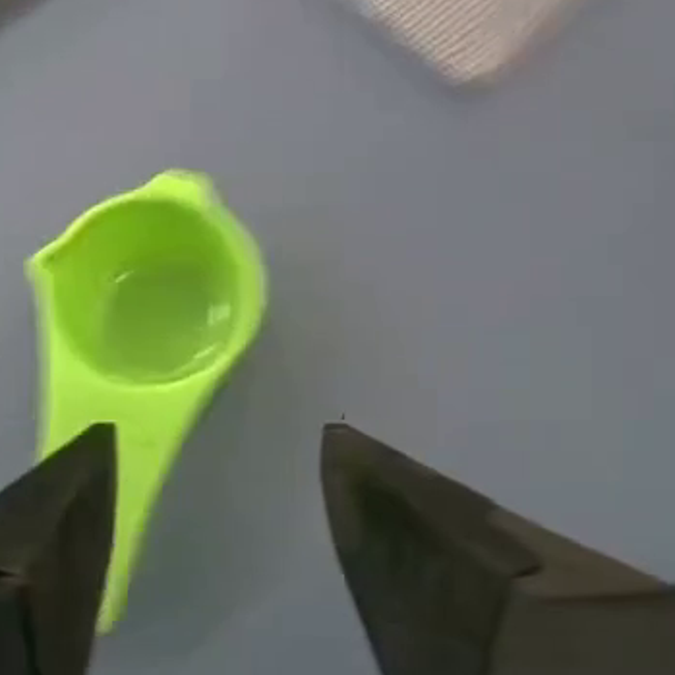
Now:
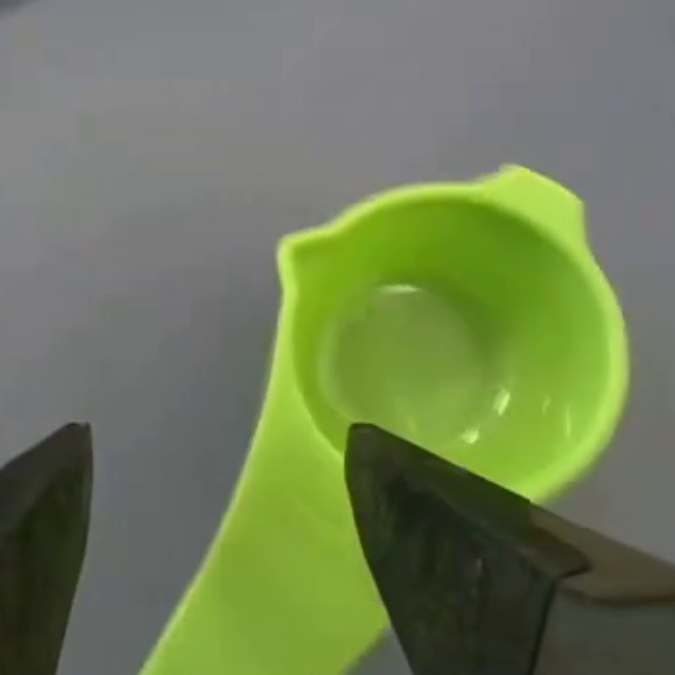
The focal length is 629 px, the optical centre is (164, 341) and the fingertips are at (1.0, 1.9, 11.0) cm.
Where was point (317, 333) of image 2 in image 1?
[83, 311]
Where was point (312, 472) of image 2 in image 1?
[95, 389]
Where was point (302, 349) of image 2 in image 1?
[70, 322]
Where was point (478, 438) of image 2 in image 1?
[212, 348]
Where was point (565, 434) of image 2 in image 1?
[238, 324]
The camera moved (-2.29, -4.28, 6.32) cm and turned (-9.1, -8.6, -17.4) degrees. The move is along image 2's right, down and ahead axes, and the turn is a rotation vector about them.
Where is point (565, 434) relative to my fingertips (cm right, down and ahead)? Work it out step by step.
In image 1: (238, 324)
Lens distortion: small
With the camera's turn undone = (238, 324) rotated by (9.1, 8.6, 17.4) degrees = (354, 261)
Parallax in x = 354 - 565 = -211 px
Pixels from centre = 354 - 164 = 190 px
Depth = (focal length · move right - pixels from centre · move ahead) / parallax = (629 · (-2.29) - 190 · 6.32) / (-211) = (-1440.41 - 1200.8) / (-211) = -2641.21 / (-211) = 12.5 cm
Right of the camera = (x - centre x) · depth / focal length = (565 - 164) · 12.5 / 629 = 8.0 cm
Down from the camera = (y - centre y) · depth / focal length = (434 - 341) · 12.5 / 629 = 1.8 cm
From the fingertips = (right, down, depth) - fingertips = (8.0, 1.8, 12.5) - (1.0, 1.9, 11.0) = (7.0, -0.1, 1.5) cm
Between the fingers? no
